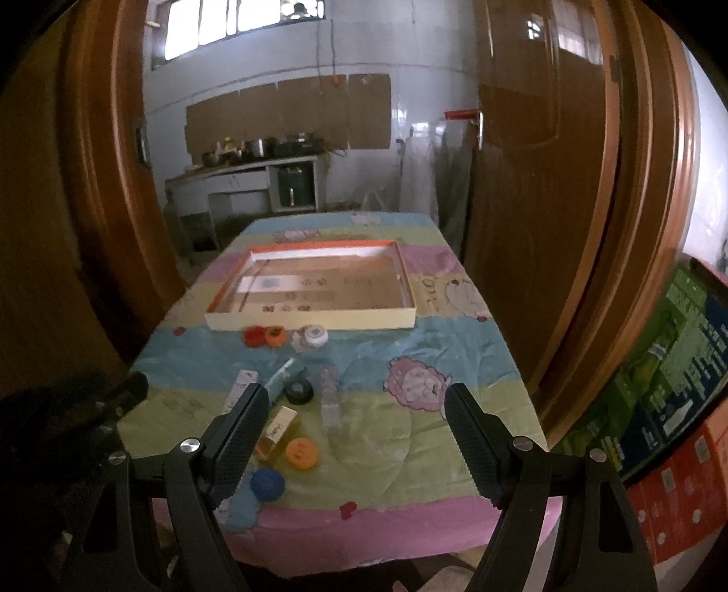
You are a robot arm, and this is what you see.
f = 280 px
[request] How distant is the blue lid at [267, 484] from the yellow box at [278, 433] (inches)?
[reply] 2.1in
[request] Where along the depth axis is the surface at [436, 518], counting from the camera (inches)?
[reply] 7.1in
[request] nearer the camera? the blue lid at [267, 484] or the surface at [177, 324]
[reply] the blue lid at [267, 484]
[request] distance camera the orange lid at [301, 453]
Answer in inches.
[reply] 8.9in
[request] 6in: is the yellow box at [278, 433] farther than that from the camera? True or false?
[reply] true
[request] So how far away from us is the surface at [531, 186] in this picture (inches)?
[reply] 24.5in
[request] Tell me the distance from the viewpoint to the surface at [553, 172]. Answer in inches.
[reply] 19.6in
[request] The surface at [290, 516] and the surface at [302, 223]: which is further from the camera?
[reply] the surface at [302, 223]
